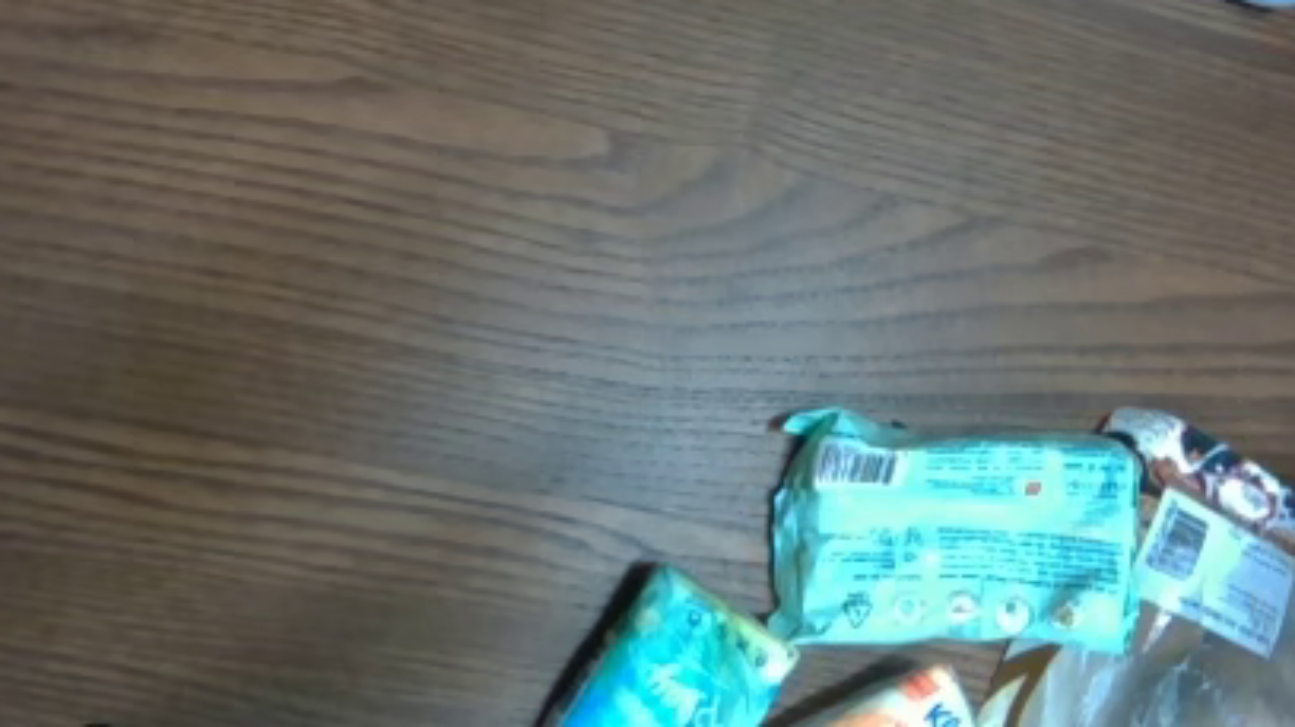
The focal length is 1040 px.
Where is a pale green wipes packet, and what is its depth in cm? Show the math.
Pixel: (953, 538)
Edge pixels: (776, 524), (1134, 540)
Span in the image = √((1134 - 776)² + (540 - 524)²) = 358 px
Real span ≈ 11.5 cm
Distance from the camera = focal length × real span / span in the image = 1040 × 11.5 / 358 = 33.4 cm
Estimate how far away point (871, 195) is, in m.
0.358
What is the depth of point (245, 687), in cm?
31.7
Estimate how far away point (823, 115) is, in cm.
35.5
